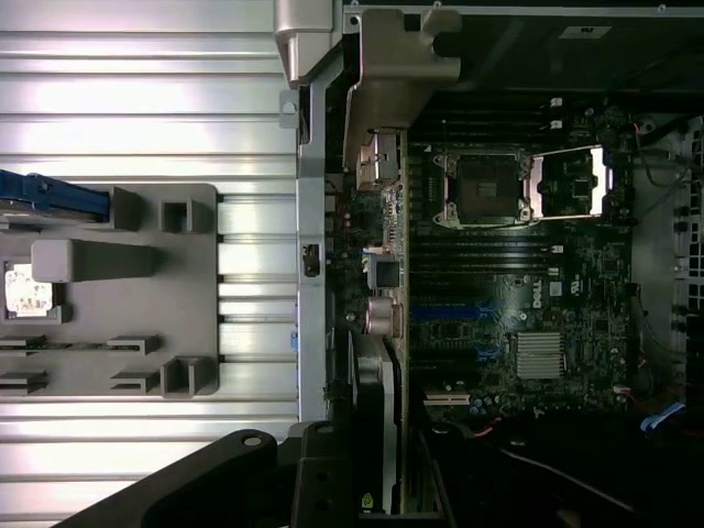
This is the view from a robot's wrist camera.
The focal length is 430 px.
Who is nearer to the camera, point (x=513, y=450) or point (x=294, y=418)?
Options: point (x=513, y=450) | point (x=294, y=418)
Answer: point (x=513, y=450)
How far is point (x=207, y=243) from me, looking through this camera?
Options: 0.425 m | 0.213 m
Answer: 0.425 m
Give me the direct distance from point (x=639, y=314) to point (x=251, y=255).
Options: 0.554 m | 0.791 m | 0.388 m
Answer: 0.388 m
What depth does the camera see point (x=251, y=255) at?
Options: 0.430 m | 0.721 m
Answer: 0.430 m
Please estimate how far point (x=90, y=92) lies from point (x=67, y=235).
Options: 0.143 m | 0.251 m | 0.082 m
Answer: 0.143 m
